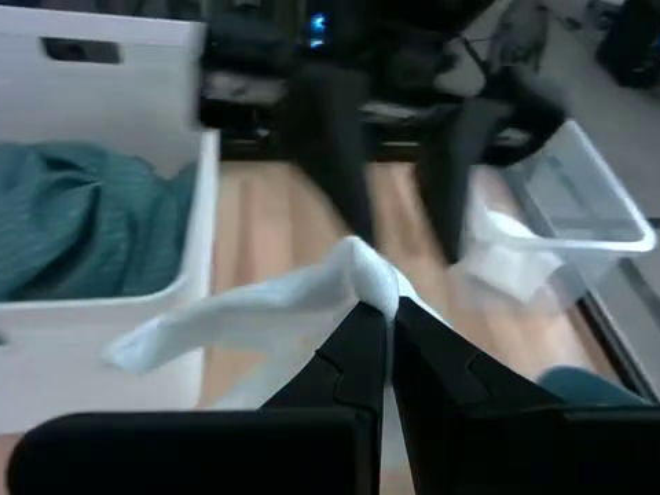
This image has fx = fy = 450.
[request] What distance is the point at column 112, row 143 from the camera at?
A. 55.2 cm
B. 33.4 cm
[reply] A.
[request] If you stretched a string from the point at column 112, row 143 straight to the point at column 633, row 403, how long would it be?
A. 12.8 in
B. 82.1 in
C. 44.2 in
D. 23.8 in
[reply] D.
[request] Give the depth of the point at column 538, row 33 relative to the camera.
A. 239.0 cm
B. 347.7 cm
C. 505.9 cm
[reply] A.
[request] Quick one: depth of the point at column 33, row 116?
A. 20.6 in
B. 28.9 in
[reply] A.
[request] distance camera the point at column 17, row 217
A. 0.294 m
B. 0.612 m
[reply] A.
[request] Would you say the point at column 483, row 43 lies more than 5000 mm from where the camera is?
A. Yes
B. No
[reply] B.
